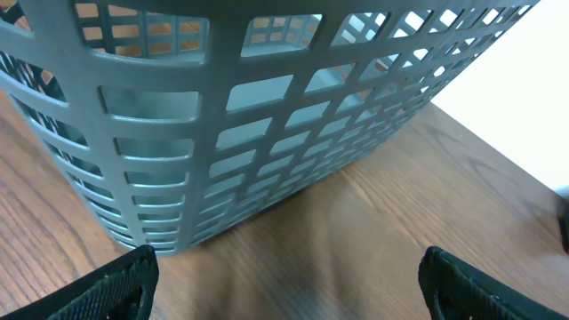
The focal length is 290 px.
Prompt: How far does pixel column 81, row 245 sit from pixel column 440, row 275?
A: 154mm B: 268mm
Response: B

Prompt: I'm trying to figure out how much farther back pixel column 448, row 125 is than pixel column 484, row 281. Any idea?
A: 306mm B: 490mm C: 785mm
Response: B

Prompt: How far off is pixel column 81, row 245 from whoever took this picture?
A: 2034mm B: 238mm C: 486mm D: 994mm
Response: B

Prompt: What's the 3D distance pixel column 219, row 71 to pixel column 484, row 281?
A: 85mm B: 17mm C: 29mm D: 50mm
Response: A

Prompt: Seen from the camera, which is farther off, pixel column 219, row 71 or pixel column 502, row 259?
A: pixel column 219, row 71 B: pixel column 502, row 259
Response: B

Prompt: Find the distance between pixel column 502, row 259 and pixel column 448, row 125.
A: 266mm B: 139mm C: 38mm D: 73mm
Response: A

